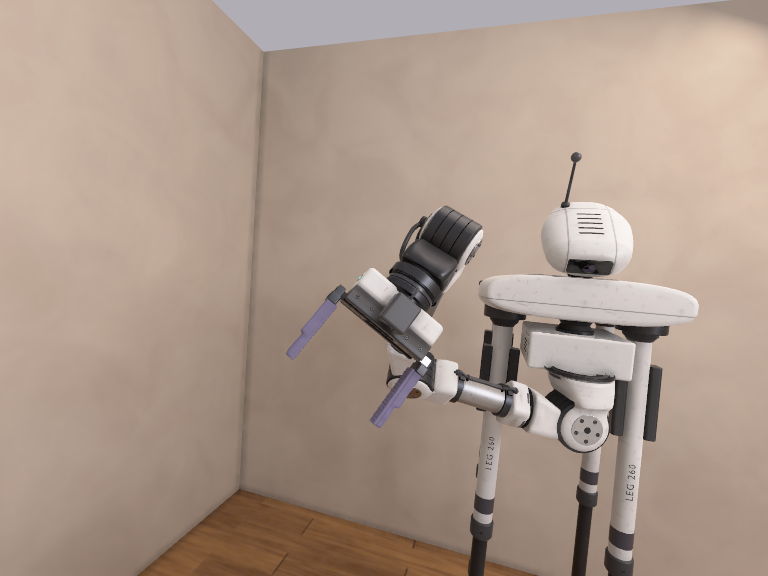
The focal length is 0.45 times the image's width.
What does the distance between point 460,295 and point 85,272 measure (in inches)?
60.06

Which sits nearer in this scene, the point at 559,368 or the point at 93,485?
the point at 559,368

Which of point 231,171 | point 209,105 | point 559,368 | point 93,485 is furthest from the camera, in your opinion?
point 231,171

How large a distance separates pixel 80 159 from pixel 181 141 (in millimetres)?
450

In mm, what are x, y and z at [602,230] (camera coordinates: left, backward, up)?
(-452, -744, 119)

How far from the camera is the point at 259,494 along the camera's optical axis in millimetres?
2164

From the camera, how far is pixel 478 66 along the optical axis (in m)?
1.732

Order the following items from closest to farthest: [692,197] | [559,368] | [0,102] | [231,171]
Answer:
1. [559,368]
2. [0,102]
3. [692,197]
4. [231,171]

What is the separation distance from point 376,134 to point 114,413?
1715 millimetres

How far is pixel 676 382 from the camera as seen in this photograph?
1544mm

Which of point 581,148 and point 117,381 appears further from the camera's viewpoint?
point 581,148

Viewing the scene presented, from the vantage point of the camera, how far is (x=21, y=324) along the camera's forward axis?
1097 mm

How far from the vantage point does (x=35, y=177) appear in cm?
109.8

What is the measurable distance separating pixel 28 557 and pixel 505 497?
1855 mm

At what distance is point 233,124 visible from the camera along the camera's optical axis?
74.10 inches

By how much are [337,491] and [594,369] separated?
1.746 meters

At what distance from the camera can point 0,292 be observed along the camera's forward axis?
1043 mm

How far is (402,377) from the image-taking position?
416 millimetres

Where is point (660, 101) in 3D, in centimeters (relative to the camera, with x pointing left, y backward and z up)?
(-117.7, -152.9, 79.4)

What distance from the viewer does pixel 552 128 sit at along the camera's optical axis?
1649 millimetres

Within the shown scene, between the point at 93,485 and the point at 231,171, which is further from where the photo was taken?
the point at 231,171

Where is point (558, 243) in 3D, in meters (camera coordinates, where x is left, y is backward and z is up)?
(-0.366, -0.754, 0.093)

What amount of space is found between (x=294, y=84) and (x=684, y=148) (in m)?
1.916
